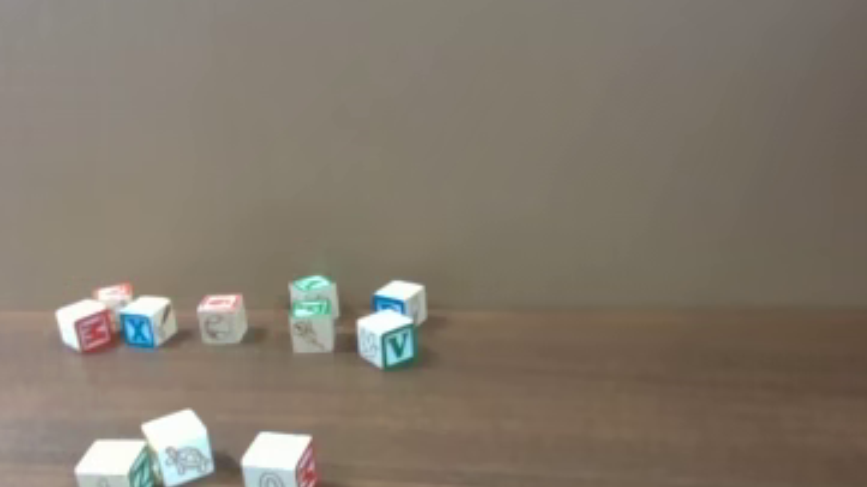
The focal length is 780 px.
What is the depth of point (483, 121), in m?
0.569
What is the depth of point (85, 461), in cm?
41.8
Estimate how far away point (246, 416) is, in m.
0.505
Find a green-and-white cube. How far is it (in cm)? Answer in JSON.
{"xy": [387, 332], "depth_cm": 54.1}
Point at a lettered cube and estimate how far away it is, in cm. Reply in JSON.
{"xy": [174, 433], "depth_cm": 44.0}
